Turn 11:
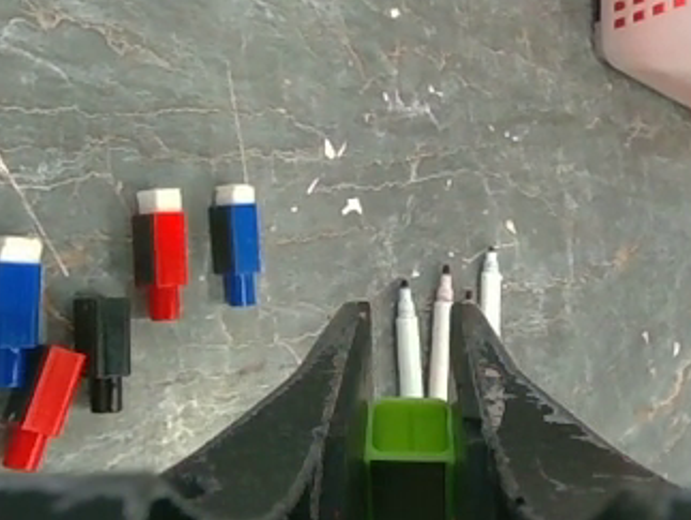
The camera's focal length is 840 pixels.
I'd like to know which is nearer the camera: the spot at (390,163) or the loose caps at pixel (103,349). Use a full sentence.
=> The spot at (390,163) and the loose caps at pixel (103,349) differ in depth, and the closer of them is the loose caps at pixel (103,349).
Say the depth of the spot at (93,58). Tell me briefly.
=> The spot at (93,58) is at a depth of 26.0 cm.
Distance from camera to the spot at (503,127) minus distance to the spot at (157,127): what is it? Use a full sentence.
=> Along the optical axis, the spot at (503,127) lies beyond the spot at (157,127) by 13.9 cm.
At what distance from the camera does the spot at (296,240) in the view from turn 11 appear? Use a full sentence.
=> Seen from the camera, the spot at (296,240) in the view from turn 11 lies at a depth of 31.5 cm.
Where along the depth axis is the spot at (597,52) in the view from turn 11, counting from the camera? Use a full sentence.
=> The distance between the camera and the spot at (597,52) in the view from turn 11 comes out to 48.3 cm.
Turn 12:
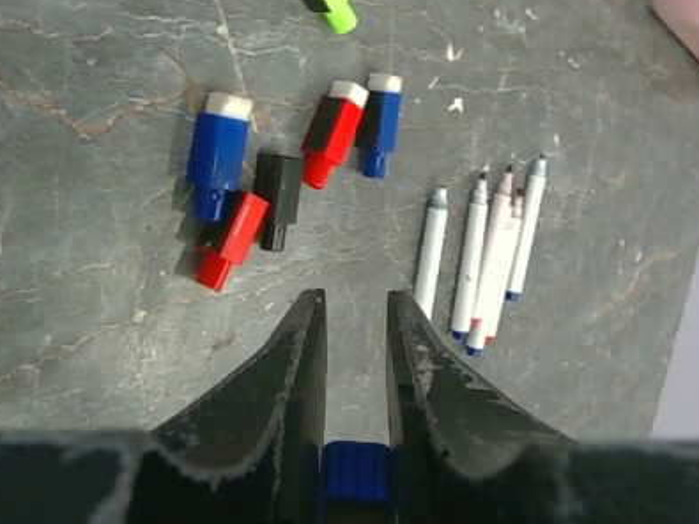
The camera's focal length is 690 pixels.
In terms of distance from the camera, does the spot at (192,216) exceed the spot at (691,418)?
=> No
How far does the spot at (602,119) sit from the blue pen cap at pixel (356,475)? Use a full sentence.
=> The distance separating the blue pen cap at pixel (356,475) and the spot at (602,119) is roughly 39.5 cm.
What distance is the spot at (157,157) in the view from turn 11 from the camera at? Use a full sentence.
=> The spot at (157,157) in the view from turn 11 lies at roughly 27.4 cm from the camera.
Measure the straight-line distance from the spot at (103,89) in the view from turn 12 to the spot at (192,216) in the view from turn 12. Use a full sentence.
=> As the crow flies, the spot at (103,89) in the view from turn 12 to the spot at (192,216) in the view from turn 12 is 5.0 cm.
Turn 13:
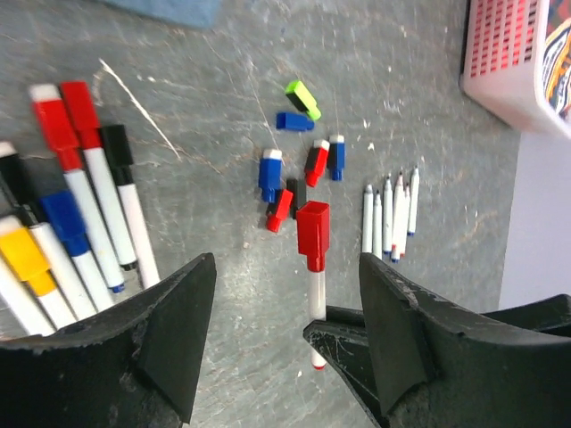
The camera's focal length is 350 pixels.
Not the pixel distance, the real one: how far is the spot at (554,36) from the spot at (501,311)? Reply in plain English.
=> Straight-line distance, the spot at (554,36) to the spot at (501,311): 49.0 cm.
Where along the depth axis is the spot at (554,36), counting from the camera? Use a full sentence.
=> The distance from the camera to the spot at (554,36) is 46.9 cm.
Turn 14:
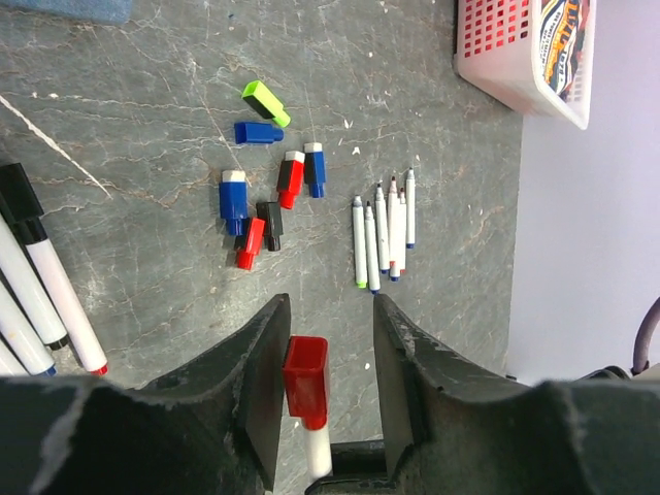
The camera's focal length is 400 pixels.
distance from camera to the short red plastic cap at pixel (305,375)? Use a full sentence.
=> In this image, the depth of the short red plastic cap at pixel (305,375) is roughly 11.4 cm.
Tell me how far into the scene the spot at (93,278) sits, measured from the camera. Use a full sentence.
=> Seen from the camera, the spot at (93,278) lies at a depth of 19.7 cm.
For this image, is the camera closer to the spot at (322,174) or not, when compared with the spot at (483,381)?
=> No
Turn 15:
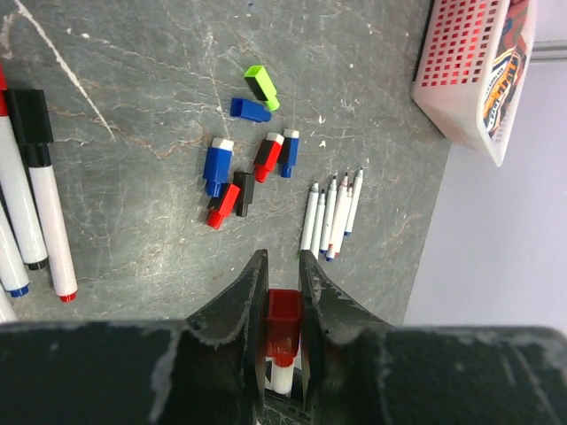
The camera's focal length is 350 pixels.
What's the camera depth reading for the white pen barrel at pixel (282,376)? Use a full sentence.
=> The picture puts the white pen barrel at pixel (282,376) at a depth of 14.1 cm.
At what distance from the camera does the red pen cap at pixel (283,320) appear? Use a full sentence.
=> Judging by eye, the red pen cap at pixel (283,320) is 10.7 cm from the camera.
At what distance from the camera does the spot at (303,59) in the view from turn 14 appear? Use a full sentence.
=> The spot at (303,59) in the view from turn 14 appears at a camera distance of 29.7 cm.
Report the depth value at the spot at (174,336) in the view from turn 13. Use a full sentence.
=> The distance between the camera and the spot at (174,336) in the view from turn 13 comes out to 9.4 cm.
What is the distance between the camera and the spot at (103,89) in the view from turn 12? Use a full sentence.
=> From where the picture was taken, the spot at (103,89) in the view from turn 12 is about 19.2 cm away.
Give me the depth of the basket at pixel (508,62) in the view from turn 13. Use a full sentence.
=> The basket at pixel (508,62) in the view from turn 13 lies at roughly 42.8 cm from the camera.
